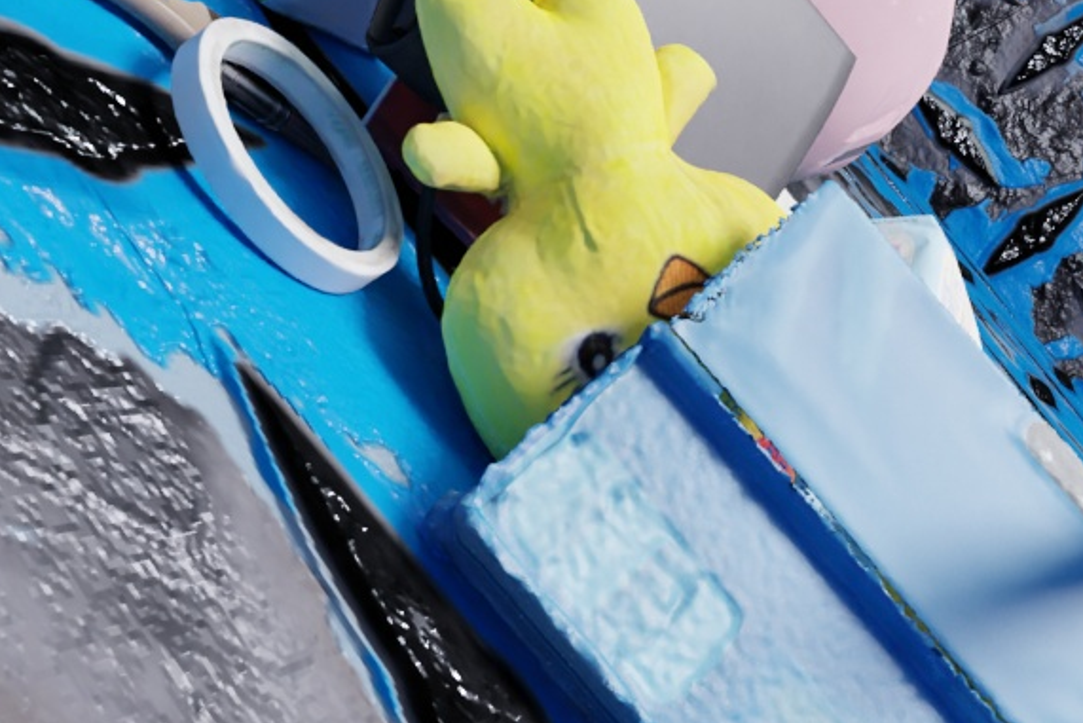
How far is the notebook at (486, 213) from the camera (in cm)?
70.0
